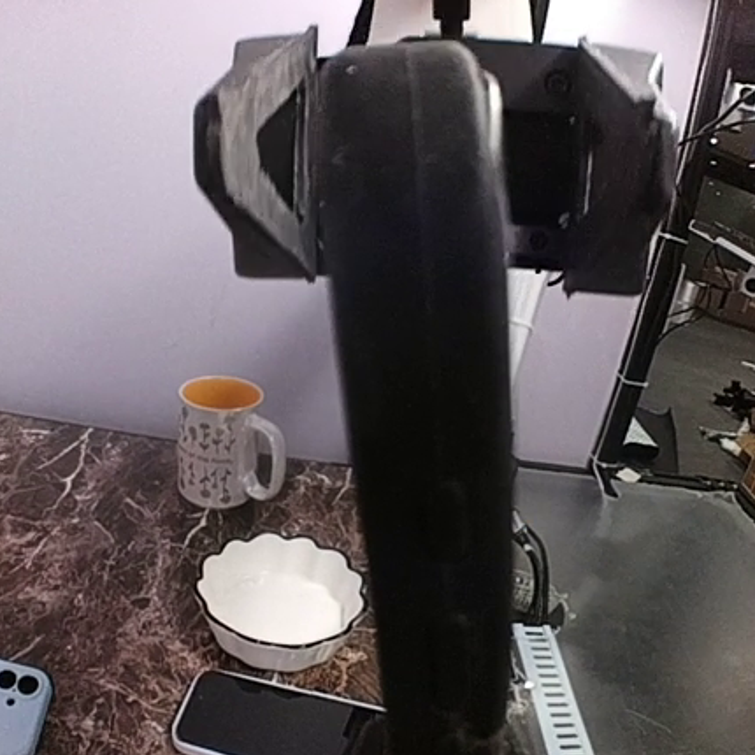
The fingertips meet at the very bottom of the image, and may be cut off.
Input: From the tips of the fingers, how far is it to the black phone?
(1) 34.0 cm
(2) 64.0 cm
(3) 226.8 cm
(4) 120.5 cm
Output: (1) 34.0 cm
